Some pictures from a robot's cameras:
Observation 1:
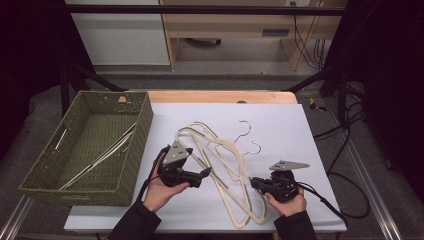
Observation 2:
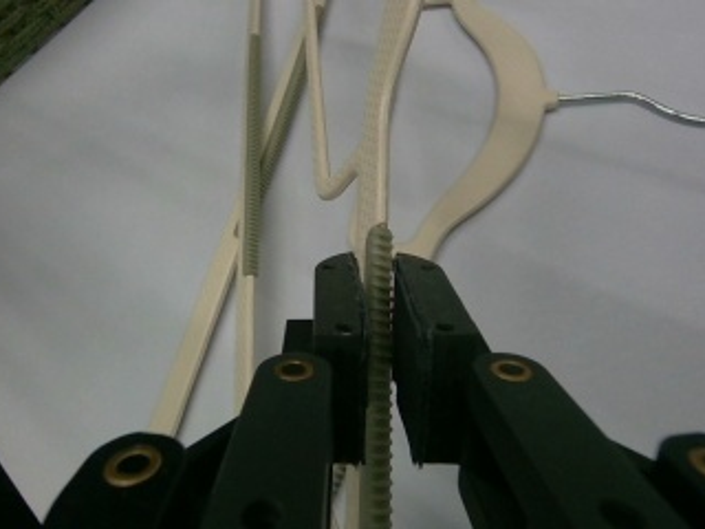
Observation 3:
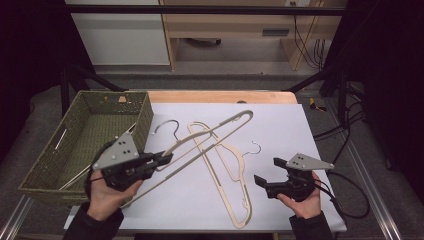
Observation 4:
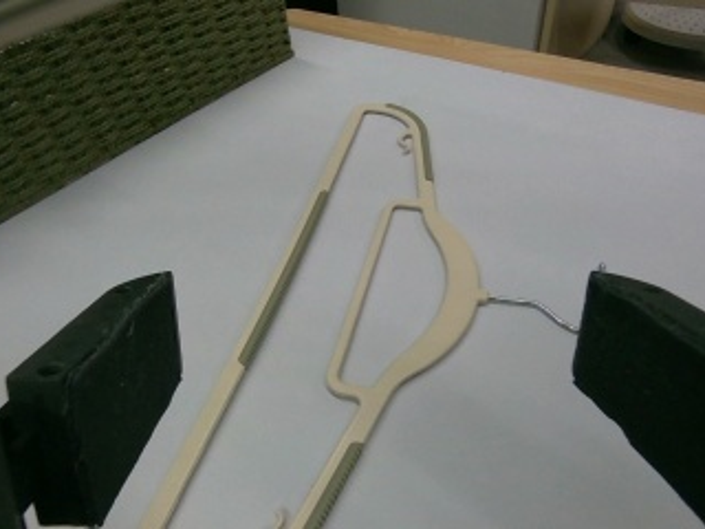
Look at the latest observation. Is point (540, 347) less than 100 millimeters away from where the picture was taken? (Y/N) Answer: N
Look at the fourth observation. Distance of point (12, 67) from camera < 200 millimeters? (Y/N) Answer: N
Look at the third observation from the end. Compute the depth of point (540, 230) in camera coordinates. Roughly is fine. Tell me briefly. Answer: Measured from the camera, point (540, 230) is 173 millimeters away.
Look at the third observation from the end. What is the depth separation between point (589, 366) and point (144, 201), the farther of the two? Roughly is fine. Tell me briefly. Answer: Compared with point (589, 366), point (144, 201) is farther from the lens by 86 millimeters.
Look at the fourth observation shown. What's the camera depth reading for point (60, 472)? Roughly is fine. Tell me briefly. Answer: Point (60, 472) is at a depth of 61 millimeters.
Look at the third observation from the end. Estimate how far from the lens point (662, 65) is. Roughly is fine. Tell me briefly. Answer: Point (662, 65) appears at a camera distance of 194 millimeters.
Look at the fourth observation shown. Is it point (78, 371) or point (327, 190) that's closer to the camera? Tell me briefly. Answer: The nearer to the camera, of point (78, 371) and point (327, 190), is point (78, 371).
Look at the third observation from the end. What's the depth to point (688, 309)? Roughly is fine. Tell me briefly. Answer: Along the camera's viewing axis, point (688, 309) is 148 millimeters out.
